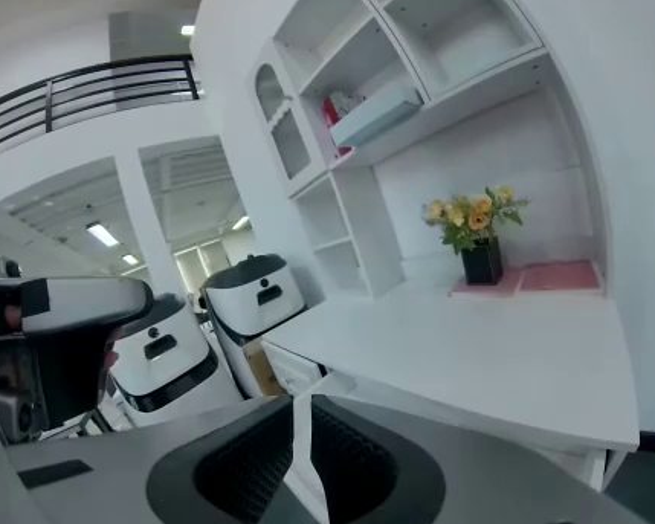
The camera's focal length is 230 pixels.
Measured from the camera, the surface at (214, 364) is 109.8 cm away.
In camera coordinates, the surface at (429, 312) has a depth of 59.6 cm.
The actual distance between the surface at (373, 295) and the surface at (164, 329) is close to 95.3 cm.
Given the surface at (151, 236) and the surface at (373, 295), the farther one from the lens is the surface at (151, 236).
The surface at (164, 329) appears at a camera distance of 90.4 cm.
